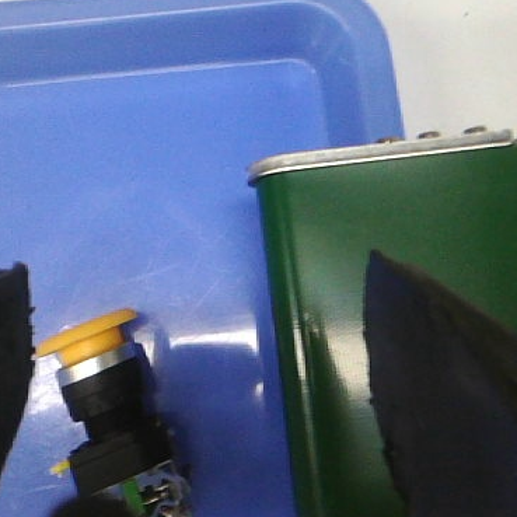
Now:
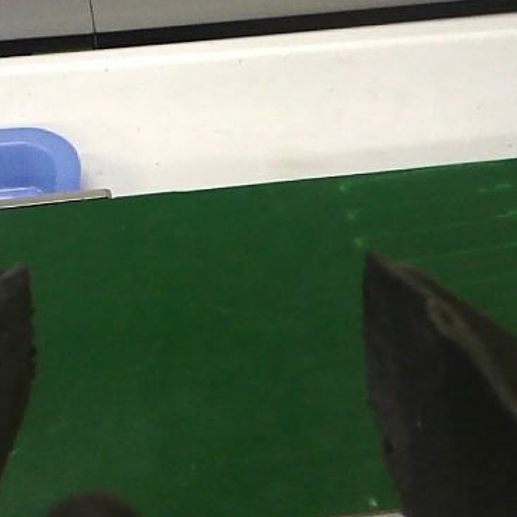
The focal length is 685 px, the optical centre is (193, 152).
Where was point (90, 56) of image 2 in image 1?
out of view
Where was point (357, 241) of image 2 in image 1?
out of view
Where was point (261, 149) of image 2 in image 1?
out of view
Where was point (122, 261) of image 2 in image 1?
out of view
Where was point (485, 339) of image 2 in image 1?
on the gripper
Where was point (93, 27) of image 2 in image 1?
out of view
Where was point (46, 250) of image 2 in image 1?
[432, 233]
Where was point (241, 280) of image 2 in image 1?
out of view
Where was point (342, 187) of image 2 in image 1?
out of view
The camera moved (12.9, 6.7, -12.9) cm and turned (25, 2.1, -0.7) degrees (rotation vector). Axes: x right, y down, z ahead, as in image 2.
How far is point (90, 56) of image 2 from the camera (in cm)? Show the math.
Match in image 1: out of view, so can't triangulate
Depth: about 49.8 cm
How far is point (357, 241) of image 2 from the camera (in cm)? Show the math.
Match in image 1: out of view, so can't triangulate
Depth: about 30.9 cm
